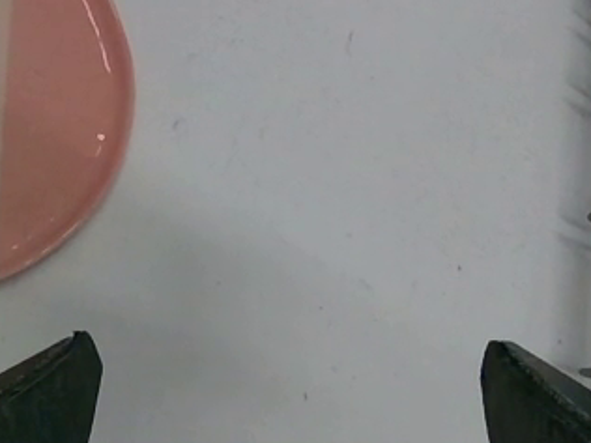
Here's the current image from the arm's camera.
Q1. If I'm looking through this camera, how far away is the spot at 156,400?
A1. about 35.9 cm

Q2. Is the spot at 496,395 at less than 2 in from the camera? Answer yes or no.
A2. no

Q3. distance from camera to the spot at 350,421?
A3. about 41.3 cm

